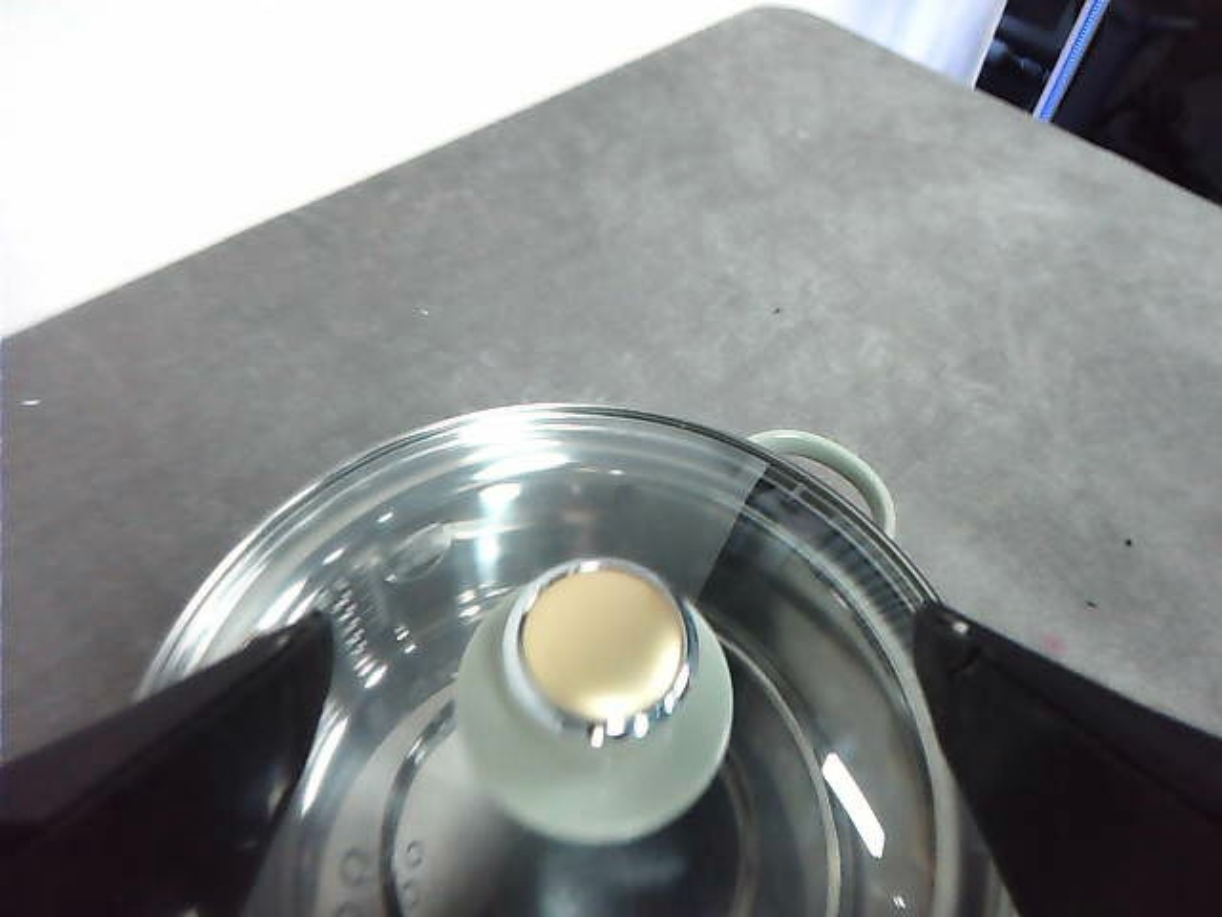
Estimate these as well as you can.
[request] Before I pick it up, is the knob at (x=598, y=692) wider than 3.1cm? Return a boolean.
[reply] True
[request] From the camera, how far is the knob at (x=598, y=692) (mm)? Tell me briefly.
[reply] Along the camera's viewing axis, the knob at (x=598, y=692) is 197mm out.
